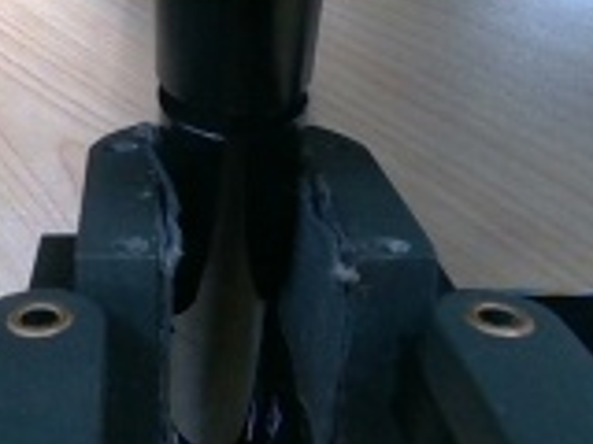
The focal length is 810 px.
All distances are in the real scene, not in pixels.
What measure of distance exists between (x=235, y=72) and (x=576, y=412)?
43 mm

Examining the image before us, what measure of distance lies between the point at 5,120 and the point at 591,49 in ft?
0.52

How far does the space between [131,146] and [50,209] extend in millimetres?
87

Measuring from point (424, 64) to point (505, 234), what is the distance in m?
0.06

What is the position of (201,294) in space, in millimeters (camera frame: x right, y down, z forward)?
(-11, 8, 93)

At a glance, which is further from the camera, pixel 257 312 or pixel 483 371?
pixel 257 312

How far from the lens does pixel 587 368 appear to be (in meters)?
0.07

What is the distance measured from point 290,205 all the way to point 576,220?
0.11m

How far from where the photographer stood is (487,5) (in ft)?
0.81

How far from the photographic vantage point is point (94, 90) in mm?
202

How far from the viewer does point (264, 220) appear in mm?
91

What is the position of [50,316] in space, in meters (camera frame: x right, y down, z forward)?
(-0.022, 0.009, 0.071)

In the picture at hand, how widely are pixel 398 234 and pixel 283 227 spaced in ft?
0.05

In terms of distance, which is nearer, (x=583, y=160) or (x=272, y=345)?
(x=272, y=345)

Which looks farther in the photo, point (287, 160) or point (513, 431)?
point (287, 160)

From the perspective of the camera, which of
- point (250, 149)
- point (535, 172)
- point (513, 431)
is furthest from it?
point (535, 172)

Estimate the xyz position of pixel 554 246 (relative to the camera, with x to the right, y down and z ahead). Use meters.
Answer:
(0.053, 0.004, 0.181)

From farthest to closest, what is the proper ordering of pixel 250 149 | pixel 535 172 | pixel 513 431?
pixel 535 172, pixel 250 149, pixel 513 431

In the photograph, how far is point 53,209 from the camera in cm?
17.2

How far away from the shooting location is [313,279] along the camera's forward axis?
8.7cm

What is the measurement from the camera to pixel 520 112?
212 mm

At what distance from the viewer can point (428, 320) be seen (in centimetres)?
7.9

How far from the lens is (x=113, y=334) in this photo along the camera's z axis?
76 mm
